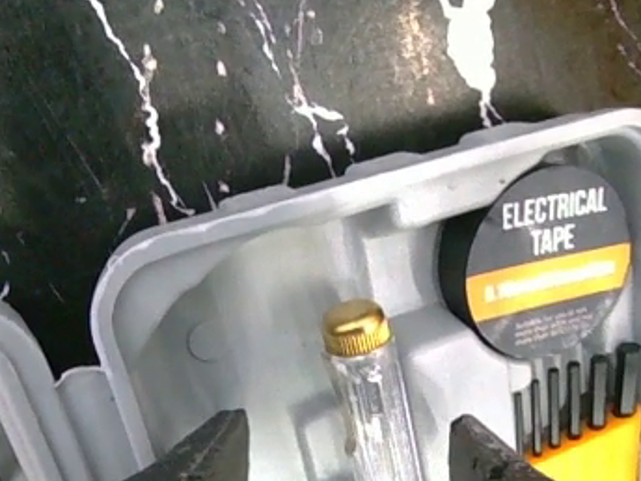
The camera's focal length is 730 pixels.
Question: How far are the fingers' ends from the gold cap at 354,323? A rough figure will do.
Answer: 1 in

